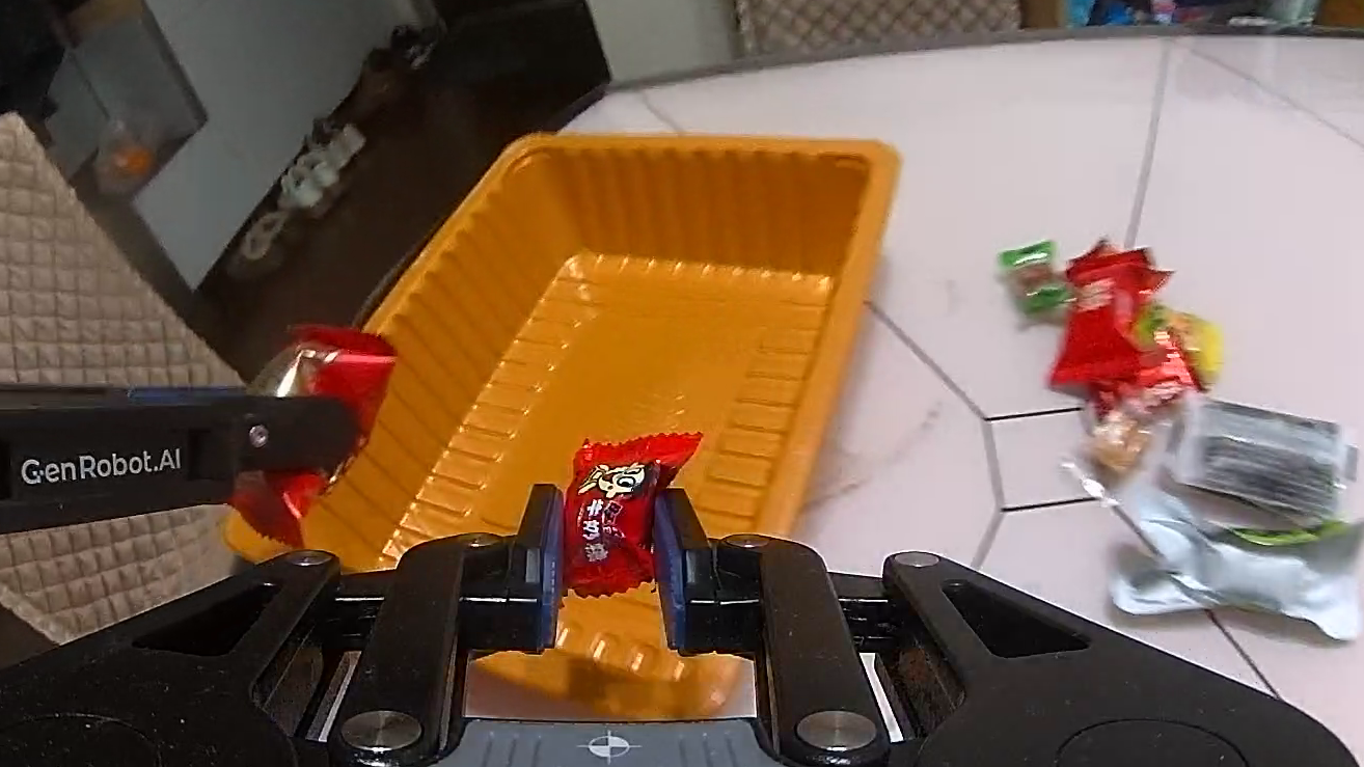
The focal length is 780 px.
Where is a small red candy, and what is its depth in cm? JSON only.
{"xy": [615, 517], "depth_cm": 13.6}
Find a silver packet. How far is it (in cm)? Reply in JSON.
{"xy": [1233, 562], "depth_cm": 19.2}
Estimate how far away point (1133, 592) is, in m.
0.22
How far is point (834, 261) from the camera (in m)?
0.37
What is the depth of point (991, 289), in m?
0.35
